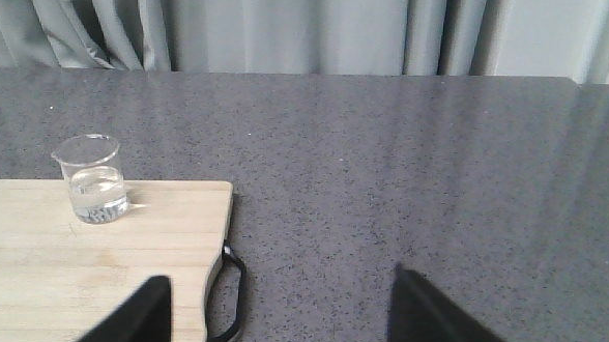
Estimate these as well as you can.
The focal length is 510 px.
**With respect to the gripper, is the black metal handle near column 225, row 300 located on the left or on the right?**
Left

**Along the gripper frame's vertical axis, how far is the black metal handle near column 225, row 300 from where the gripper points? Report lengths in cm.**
Down: 15.4 cm

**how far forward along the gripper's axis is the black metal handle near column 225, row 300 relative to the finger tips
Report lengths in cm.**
22.5 cm

